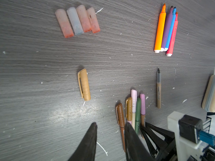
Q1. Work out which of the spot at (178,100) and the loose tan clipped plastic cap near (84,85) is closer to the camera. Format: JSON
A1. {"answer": "loose tan clipped plastic cap near (84,85)"}

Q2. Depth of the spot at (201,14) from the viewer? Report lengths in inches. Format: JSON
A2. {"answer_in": 13.3}

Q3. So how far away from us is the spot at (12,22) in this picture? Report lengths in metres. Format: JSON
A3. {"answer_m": 0.126}

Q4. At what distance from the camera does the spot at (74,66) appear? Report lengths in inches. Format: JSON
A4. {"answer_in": 6.7}

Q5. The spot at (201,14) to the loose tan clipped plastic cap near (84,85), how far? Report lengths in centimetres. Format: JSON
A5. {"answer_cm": 51.6}

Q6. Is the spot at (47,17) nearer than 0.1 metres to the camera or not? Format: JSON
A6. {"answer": false}

